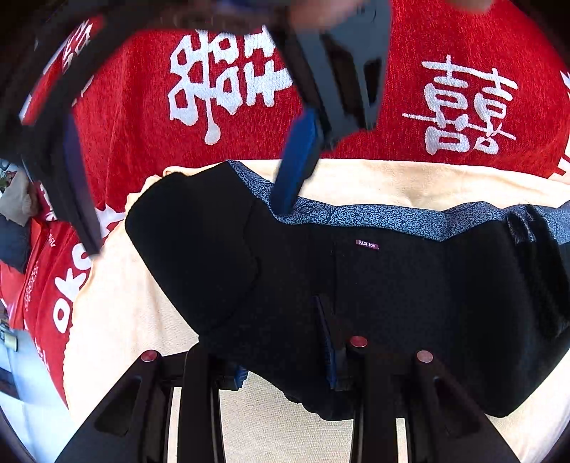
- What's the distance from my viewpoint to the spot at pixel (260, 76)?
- 0.214 metres
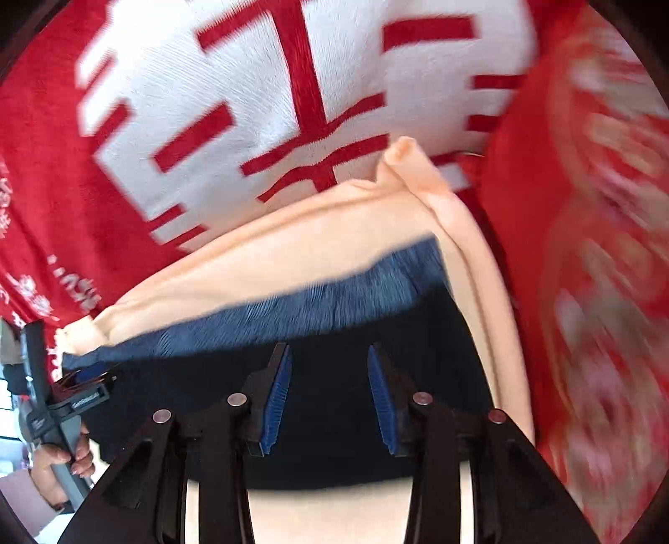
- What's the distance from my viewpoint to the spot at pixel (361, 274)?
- 0.181 metres
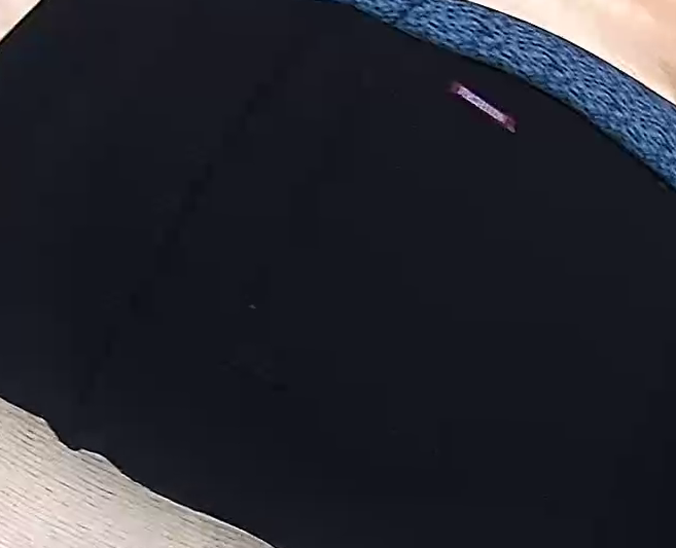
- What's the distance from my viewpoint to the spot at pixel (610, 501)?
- 0.161 metres
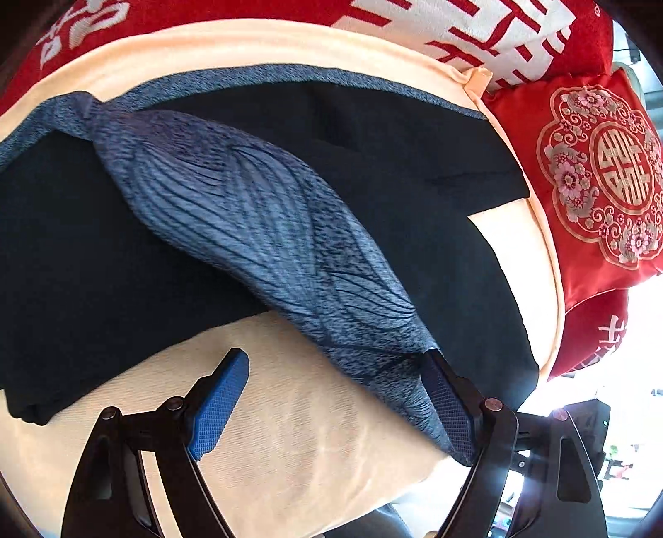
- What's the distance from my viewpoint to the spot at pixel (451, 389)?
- 0.081 metres
